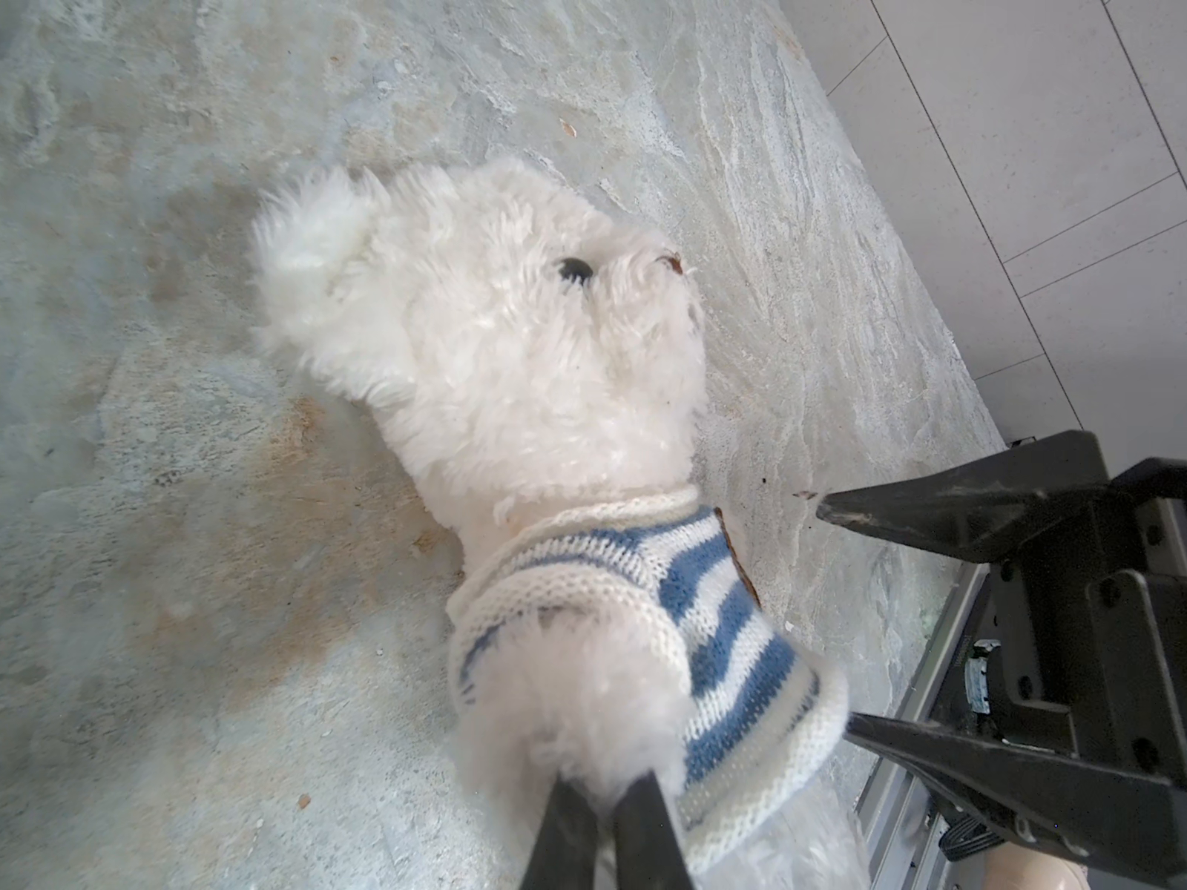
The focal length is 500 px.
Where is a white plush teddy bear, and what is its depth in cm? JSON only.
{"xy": [497, 313], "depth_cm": 13.3}
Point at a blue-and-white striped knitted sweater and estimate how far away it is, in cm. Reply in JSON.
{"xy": [769, 696], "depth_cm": 13.1}
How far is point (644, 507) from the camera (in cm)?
13.9
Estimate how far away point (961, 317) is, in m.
0.546
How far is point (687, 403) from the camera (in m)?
0.153
